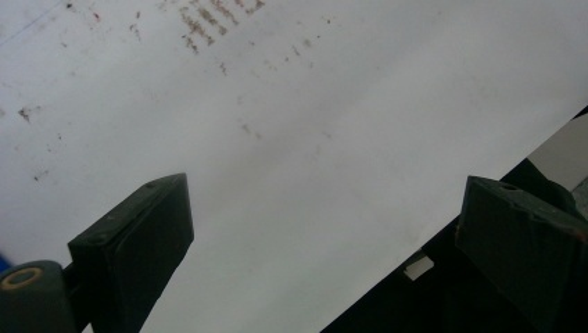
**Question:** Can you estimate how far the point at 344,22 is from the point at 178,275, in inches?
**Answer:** 8.8

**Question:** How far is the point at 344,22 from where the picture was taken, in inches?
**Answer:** 8.7

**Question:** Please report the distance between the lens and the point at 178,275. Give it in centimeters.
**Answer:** 21.9

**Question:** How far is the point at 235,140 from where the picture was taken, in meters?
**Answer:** 0.217

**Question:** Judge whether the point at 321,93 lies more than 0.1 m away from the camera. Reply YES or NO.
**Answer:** YES

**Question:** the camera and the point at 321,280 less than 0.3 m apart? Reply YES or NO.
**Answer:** YES

